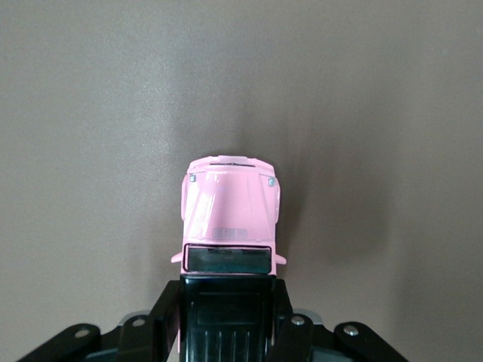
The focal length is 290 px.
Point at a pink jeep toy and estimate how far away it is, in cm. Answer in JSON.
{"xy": [230, 194], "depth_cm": 13.9}
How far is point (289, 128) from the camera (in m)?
0.17
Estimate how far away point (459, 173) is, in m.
0.18
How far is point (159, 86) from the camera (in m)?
0.16
